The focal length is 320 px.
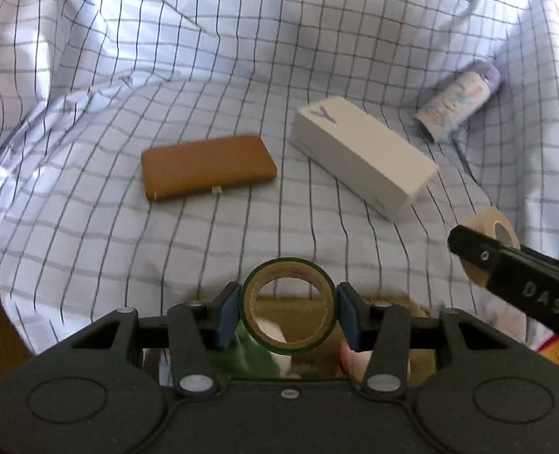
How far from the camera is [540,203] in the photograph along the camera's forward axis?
30.9 cm

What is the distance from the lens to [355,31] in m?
0.440

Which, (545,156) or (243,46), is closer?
(545,156)

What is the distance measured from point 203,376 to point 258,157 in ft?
1.030

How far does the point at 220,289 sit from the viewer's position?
267mm

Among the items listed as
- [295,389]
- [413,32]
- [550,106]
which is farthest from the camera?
[413,32]

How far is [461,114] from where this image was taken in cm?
43.5

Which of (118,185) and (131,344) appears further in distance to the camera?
(118,185)

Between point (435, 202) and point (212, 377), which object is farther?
point (435, 202)

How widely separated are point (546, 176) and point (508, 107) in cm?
17.0

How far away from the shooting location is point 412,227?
346 millimetres

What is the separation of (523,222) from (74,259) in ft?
1.715

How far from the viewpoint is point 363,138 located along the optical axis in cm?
36.1

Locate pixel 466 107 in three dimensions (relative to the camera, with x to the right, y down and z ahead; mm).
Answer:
(305, -193, 429)

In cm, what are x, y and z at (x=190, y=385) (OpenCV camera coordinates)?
(-1.9, 3.4, 6.0)

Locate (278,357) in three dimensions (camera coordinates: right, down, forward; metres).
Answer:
(-0.001, 0.098, 0.224)

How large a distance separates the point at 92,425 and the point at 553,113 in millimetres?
521

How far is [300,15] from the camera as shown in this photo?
0.418 meters

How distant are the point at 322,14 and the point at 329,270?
396 millimetres

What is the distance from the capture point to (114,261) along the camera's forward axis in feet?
0.877

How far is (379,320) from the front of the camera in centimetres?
10.0

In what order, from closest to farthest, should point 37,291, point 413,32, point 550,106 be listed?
1. point 37,291
2. point 550,106
3. point 413,32

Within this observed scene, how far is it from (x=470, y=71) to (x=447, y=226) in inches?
11.65
